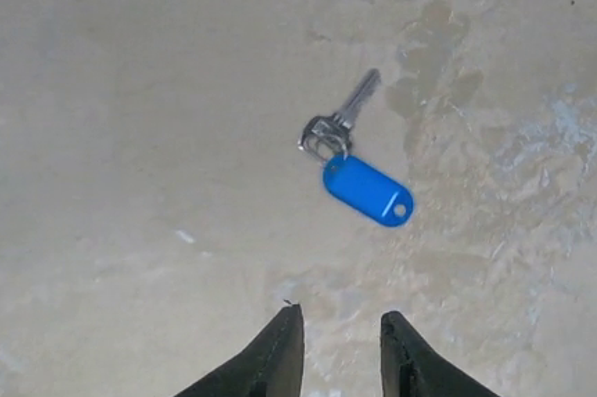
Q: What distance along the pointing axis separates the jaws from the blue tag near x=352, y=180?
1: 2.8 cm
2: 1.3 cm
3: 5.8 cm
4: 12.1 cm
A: 4
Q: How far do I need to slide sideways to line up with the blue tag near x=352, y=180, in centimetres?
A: Right: 0.2 cm.
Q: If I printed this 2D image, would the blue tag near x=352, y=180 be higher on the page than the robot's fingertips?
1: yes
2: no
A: 1
